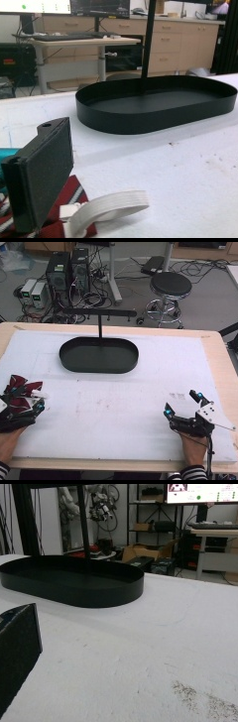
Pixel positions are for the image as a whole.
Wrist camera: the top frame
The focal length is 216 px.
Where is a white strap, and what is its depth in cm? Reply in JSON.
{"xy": [106, 205], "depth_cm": 13.5}
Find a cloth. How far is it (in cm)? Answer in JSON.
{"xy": [74, 193], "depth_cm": 17.9}
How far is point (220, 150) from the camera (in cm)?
25.9
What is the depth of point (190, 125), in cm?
31.9
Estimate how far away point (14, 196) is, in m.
0.063
